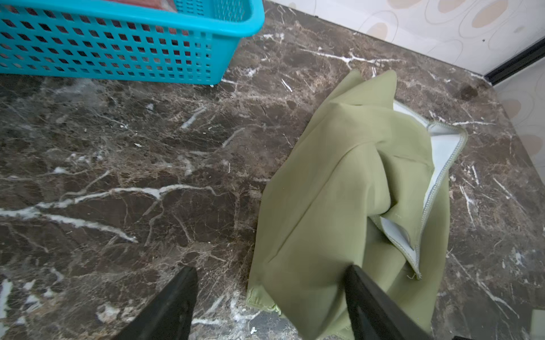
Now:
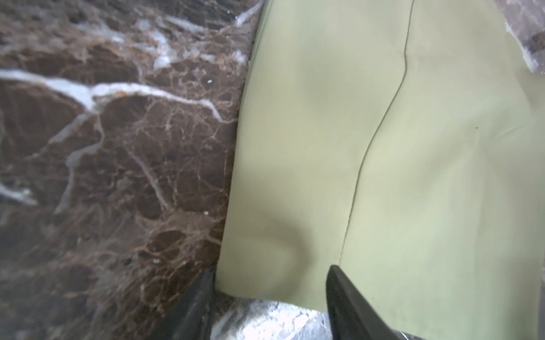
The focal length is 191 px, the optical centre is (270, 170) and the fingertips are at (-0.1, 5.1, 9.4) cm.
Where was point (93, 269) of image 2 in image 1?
[158, 271]
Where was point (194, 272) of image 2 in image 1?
[203, 273]
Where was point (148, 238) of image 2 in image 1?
[182, 256]
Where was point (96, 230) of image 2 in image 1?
[160, 253]
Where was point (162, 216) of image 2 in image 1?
[188, 245]
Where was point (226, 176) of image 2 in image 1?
[219, 223]
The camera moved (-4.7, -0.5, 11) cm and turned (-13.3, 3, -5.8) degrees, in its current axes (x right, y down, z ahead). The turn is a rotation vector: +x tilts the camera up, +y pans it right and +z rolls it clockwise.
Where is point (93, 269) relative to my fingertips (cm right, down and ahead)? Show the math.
Match in image 1: (158, 271)
Lens distortion: small, but non-square pixels can throw off triangulation
Depth ≈ 8.3 cm
Right of the camera ≈ -7.7 cm
Down from the camera ≈ 4.0 cm
From the fingertips = (right, down, depth) − fingertips = (-7.7, 4.0, 8.3) − (-0.1, 5.1, 9.4) = (-7.6, -1.1, -1.1) cm
Between the fingers? no
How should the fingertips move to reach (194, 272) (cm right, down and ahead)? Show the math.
Match in image 1: (203, 273)
Lens distortion: small, but non-square pixels can throw off triangulation
Depth ≈ 9.7 cm
Right of the camera ≈ -3.9 cm
Down from the camera ≈ 4.9 cm
From the fingertips = (right, down, depth) − fingertips = (-3.9, 4.9, 9.7) − (-0.1, 5.1, 9.4) = (-3.8, -0.2, 0.3) cm
Between the fingers? maybe
